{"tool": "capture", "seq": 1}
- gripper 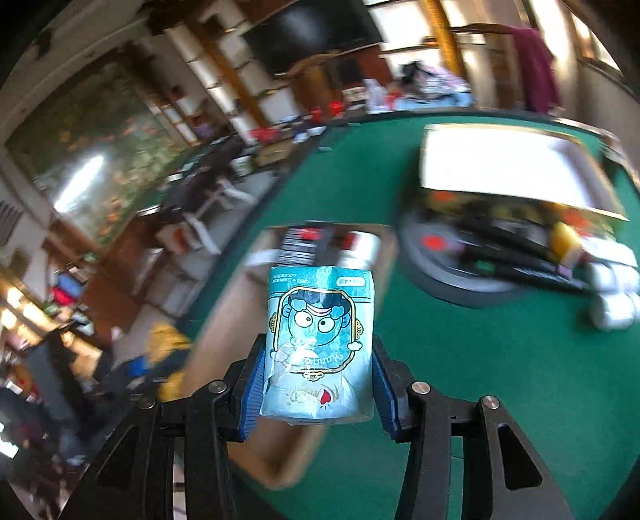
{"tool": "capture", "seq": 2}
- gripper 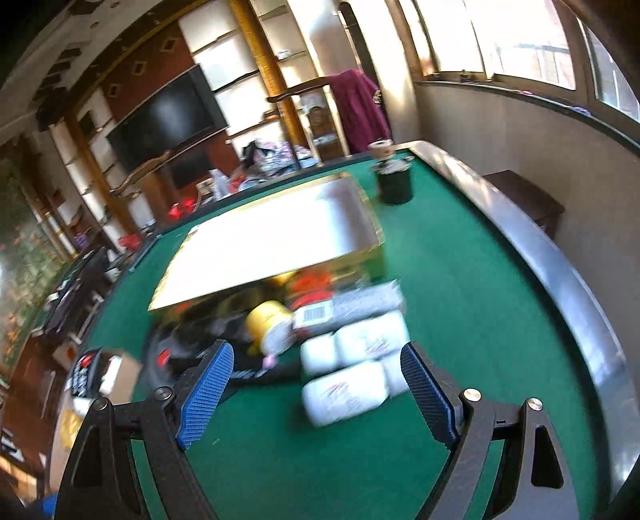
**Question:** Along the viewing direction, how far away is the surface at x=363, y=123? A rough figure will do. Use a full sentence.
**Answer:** The range from the camera to the surface at x=363, y=123 is 93 centimeters.

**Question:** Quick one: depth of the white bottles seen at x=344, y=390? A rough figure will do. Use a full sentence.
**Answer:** From where the picture was taken, the white bottles seen at x=344, y=390 is about 16 centimeters away.

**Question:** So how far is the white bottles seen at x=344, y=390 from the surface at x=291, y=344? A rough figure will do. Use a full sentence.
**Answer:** The actual distance between the white bottles seen at x=344, y=390 and the surface at x=291, y=344 is close to 9 centimeters.

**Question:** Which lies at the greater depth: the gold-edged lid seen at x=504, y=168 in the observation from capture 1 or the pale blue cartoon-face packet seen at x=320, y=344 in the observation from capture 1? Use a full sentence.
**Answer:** Depth comparison of the gold-edged lid seen at x=504, y=168 in the observation from capture 1 and the pale blue cartoon-face packet seen at x=320, y=344 in the observation from capture 1: the farther is the gold-edged lid.

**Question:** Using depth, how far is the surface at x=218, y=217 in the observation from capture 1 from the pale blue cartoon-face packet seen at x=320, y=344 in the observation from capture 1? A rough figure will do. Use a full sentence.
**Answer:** The Euclidean distance from the surface at x=218, y=217 in the observation from capture 1 to the pale blue cartoon-face packet seen at x=320, y=344 in the observation from capture 1 measures 273 centimeters.

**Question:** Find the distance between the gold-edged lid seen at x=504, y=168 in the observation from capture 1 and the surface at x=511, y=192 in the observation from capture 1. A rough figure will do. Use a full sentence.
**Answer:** The surface at x=511, y=192 in the observation from capture 1 lies at a distance from the gold-edged lid seen at x=504, y=168 in the observation from capture 1 of about 9 centimeters.

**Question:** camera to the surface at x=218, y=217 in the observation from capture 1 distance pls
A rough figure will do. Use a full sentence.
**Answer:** The camera is separated from the surface at x=218, y=217 in the observation from capture 1 by 252 centimeters.

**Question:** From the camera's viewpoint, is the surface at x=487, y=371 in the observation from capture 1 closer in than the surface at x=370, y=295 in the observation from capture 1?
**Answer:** no

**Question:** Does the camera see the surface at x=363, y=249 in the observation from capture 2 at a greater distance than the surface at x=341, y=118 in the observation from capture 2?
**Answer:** no

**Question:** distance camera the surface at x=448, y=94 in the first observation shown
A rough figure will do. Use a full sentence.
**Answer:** The surface at x=448, y=94 in the first observation shown appears at a camera distance of 119 centimeters.

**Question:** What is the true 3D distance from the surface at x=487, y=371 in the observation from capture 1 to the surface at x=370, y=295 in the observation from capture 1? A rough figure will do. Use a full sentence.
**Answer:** A straight line from the surface at x=487, y=371 in the observation from capture 1 to the surface at x=370, y=295 in the observation from capture 1 would be 16 centimeters long.

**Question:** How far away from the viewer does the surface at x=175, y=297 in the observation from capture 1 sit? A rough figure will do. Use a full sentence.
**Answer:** Seen from the camera, the surface at x=175, y=297 in the observation from capture 1 lies at a depth of 199 centimeters.

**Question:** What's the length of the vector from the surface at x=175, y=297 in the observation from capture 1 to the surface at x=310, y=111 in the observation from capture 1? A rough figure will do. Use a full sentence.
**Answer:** The real-world distance between the surface at x=175, y=297 in the observation from capture 1 and the surface at x=310, y=111 in the observation from capture 1 is approximately 234 centimeters.

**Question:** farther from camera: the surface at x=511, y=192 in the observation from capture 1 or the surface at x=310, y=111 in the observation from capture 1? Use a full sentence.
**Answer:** Ranking the surface at x=511, y=192 in the observation from capture 1 and the surface at x=310, y=111 in the observation from capture 1 by depth, the farther comes out as the surface at x=310, y=111 in the observation from capture 1.

